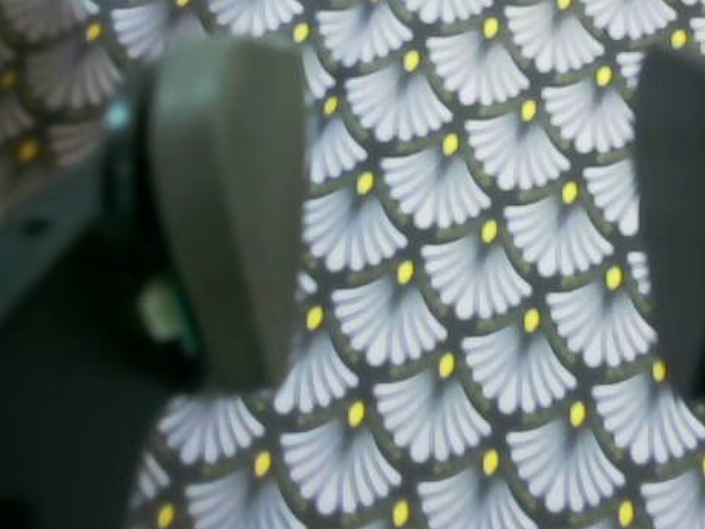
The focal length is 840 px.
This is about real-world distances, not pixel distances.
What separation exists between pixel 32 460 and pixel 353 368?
16.3 centimetres

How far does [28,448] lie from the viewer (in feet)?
0.259

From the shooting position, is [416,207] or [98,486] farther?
[416,207]

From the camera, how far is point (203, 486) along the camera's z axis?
0.237 metres

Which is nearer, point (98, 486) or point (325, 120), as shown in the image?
point (98, 486)

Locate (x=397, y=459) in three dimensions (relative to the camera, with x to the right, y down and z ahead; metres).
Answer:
(0.013, 0.052, 0.236)

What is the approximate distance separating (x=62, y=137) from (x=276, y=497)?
4.71 inches

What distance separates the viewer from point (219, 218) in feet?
0.291

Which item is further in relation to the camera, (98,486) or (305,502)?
(305,502)

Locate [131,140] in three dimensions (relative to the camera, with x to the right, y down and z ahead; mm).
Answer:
(-22, -13, 87)

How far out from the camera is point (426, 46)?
0.835 ft

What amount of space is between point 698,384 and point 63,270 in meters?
0.067

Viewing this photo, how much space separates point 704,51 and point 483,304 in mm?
107

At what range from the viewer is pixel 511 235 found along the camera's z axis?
24.4 cm

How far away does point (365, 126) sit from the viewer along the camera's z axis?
251mm

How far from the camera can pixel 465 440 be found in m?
0.235

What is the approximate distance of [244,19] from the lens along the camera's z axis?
0.851 ft

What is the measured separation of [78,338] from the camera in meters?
0.084

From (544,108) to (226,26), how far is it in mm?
101

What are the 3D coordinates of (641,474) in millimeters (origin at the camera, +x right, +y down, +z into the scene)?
(80, 58, 231)
